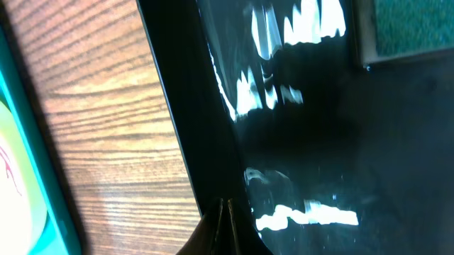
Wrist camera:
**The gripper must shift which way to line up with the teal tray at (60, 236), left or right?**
left

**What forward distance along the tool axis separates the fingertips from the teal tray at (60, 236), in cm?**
5

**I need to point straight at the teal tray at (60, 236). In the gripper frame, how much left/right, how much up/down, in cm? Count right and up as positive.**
[-12, -8]

